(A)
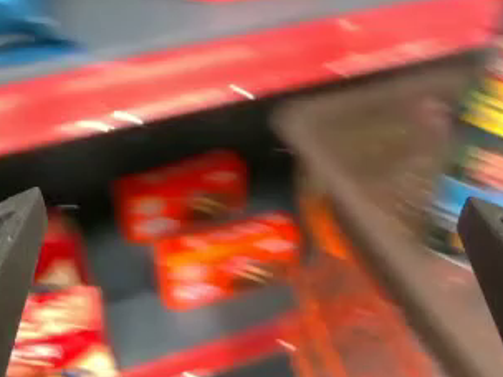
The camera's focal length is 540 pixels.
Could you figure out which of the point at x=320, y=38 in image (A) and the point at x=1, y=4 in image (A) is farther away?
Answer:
point at x=320, y=38 in image (A)
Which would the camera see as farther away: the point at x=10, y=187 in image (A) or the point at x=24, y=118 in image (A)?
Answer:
point at x=10, y=187 in image (A)
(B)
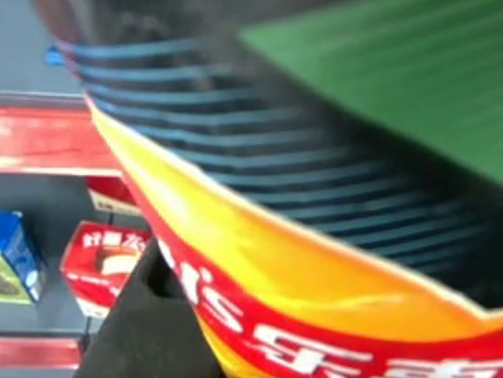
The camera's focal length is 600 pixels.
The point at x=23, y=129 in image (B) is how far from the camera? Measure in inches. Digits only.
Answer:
13.3
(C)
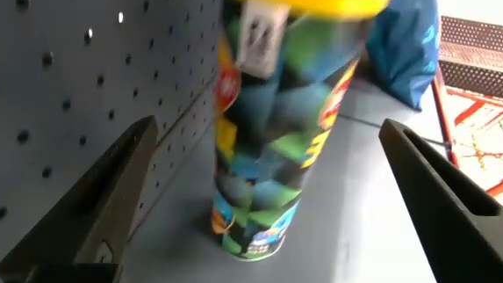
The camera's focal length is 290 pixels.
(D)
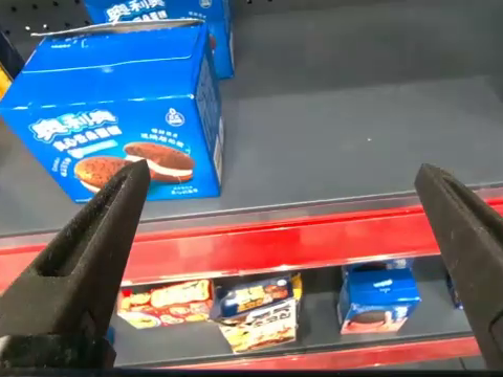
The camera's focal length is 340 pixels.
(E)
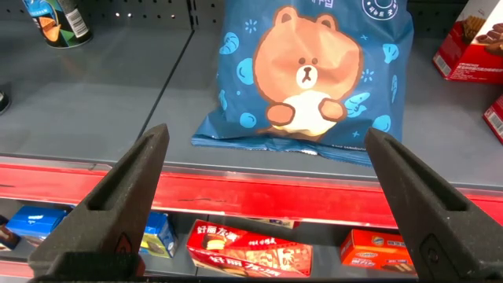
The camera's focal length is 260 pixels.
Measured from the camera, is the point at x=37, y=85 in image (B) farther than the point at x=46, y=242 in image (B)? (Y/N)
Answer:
N
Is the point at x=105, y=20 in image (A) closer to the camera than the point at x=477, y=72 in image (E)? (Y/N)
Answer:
N
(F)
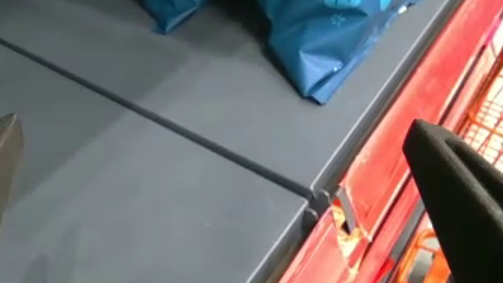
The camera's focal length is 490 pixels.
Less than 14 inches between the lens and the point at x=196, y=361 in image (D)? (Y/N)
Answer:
N
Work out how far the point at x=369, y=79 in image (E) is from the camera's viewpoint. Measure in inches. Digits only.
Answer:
7.0
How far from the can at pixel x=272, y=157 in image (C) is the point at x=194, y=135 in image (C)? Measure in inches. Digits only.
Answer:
6.7
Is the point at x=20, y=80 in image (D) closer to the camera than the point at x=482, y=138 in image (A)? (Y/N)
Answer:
Y
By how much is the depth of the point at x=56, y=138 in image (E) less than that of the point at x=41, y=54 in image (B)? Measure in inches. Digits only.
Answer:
3.9
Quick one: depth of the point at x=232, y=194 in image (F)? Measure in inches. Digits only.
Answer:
10.9
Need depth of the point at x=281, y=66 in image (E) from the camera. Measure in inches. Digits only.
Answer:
6.9
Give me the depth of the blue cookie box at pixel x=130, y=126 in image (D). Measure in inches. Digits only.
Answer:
7.7
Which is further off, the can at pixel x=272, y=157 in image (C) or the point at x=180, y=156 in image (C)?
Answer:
point at x=180, y=156 in image (C)
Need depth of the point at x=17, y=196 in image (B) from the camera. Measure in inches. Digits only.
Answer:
27.9
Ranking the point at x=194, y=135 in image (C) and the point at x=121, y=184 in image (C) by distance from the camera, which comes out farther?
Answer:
point at x=194, y=135 in image (C)
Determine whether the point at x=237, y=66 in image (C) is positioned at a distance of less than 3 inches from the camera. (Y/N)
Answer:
N
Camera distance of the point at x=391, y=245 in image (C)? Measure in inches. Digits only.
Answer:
9.6
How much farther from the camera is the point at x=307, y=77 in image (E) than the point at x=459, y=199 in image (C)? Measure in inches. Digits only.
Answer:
3.5
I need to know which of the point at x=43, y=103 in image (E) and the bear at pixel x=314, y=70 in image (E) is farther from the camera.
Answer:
point at x=43, y=103 in image (E)
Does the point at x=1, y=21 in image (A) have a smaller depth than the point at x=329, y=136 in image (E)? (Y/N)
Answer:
N
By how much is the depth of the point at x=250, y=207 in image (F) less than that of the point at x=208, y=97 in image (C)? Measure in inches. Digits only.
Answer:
1.7
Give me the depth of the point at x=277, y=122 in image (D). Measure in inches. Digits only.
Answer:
11.3
